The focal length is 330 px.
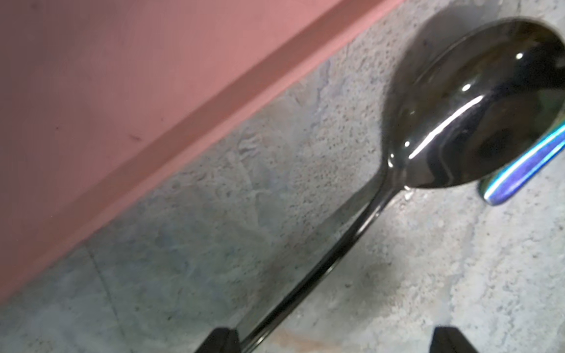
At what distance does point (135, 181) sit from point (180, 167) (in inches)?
0.54

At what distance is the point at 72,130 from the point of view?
0.100 metres

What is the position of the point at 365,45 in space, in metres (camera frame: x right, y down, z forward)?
(0.025, -0.036, 0.093)

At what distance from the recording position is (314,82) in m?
0.096

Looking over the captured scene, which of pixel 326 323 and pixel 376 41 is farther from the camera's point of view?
pixel 326 323

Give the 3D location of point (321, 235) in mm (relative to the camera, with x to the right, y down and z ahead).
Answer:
(14, 18, 110)

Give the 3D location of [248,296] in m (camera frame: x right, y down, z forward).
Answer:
(-0.010, 0.037, 0.117)

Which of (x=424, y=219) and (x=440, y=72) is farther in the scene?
(x=424, y=219)

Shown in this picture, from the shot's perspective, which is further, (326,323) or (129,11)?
(326,323)

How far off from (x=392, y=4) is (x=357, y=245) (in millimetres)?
71

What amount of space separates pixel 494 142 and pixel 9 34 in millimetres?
130

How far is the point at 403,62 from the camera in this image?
93mm

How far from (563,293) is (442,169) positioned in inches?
3.23

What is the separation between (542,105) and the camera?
0.077 meters

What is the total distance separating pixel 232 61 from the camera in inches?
3.68

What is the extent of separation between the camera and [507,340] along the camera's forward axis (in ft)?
0.394

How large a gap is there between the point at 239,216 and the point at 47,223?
53 mm

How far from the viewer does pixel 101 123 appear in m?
0.100

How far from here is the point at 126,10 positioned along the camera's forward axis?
0.091 meters

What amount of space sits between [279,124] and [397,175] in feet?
0.126

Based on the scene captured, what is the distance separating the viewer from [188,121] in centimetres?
9.8
